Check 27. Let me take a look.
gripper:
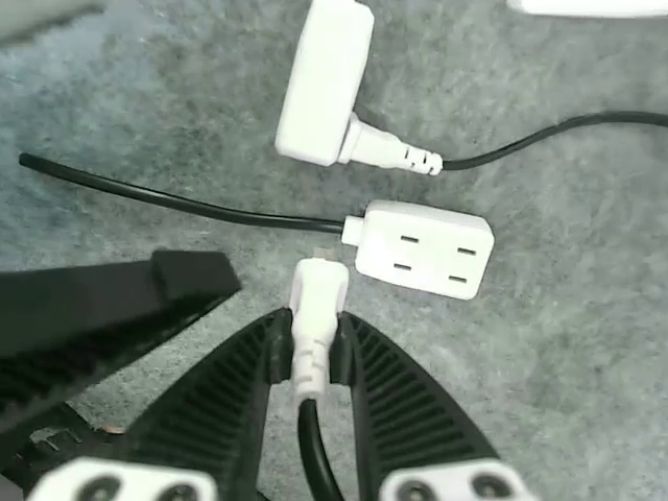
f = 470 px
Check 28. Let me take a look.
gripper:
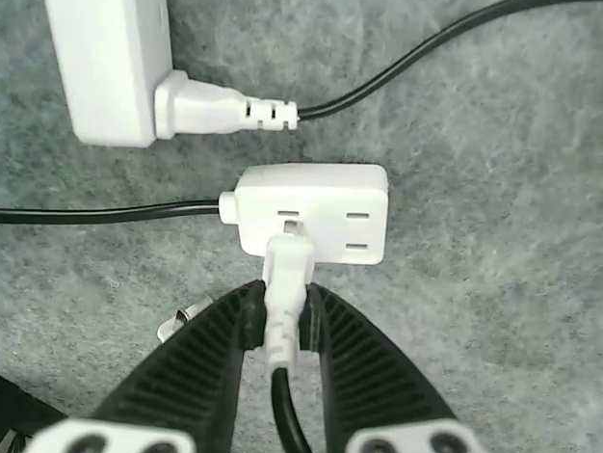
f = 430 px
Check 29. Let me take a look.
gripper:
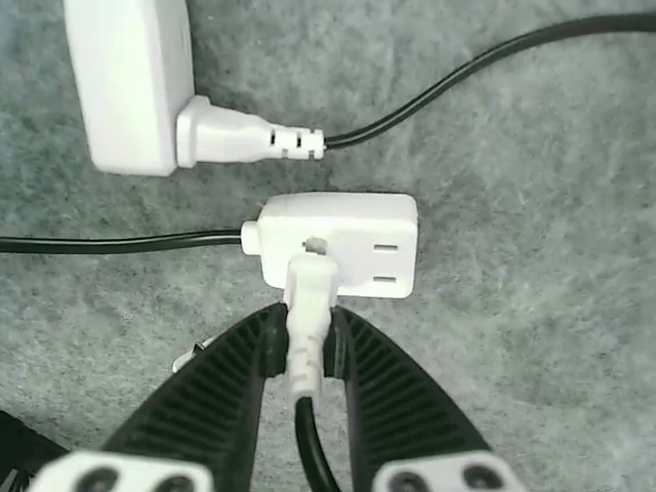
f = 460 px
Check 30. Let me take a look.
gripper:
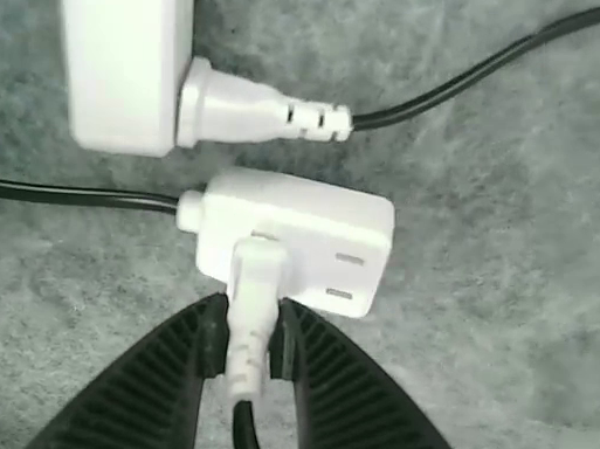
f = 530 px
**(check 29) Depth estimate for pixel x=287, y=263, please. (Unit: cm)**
It's about 14.7 cm away.

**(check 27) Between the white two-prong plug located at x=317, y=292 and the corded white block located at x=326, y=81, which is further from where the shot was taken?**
The corded white block is deeper.

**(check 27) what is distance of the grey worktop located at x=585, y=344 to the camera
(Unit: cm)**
Approximately 22.0 cm.

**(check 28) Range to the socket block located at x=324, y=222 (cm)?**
Somewhere near 13.8 cm.

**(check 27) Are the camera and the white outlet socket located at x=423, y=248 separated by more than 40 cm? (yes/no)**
no

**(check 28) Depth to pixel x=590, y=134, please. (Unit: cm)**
It's roughly 13.3 cm from the lens.

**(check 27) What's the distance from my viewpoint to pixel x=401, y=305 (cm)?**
Maybe 21.4 cm.

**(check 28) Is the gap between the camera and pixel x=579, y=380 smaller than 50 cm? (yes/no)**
yes

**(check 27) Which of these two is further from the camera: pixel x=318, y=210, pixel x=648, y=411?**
Pixel x=648, y=411 is further.

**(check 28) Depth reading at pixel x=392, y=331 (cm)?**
Its depth is about 18.8 cm.

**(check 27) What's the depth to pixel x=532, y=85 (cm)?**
That's 17.1 cm.

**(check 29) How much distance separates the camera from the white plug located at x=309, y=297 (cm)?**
It's roughly 12.8 cm from the lens.

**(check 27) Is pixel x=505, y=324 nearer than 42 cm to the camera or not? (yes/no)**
yes

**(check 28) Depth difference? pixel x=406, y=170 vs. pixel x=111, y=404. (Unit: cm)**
7.2 cm, approximately.

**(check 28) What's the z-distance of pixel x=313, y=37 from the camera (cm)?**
It's roughly 12.6 cm from the lens.

